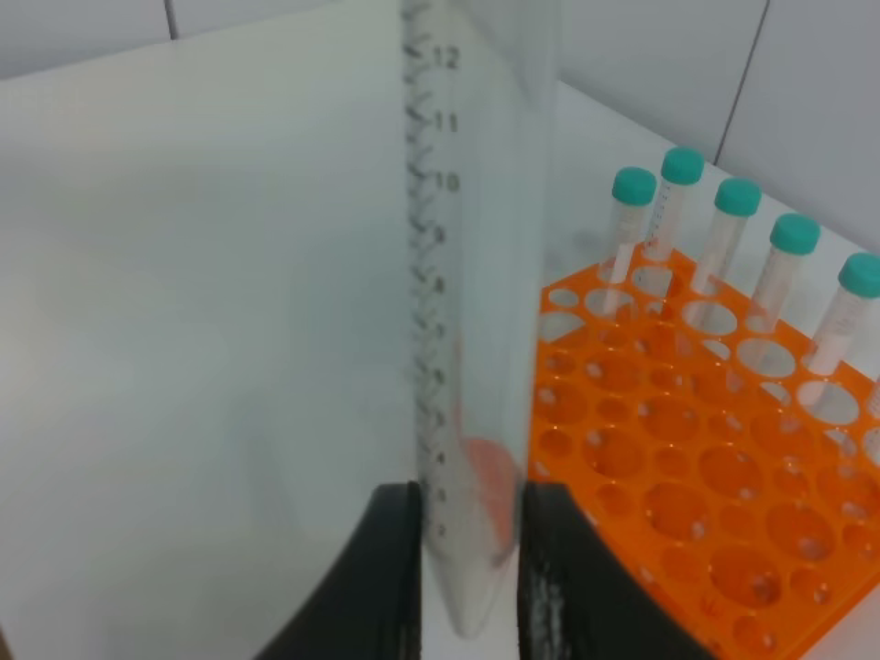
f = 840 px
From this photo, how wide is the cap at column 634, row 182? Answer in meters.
Looks like 0.020m.
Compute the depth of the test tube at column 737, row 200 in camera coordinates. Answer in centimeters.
Roughly 46.2cm.
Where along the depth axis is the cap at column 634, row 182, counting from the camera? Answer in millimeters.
The depth is 434mm.
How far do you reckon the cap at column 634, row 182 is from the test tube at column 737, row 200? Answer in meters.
0.069m or so.
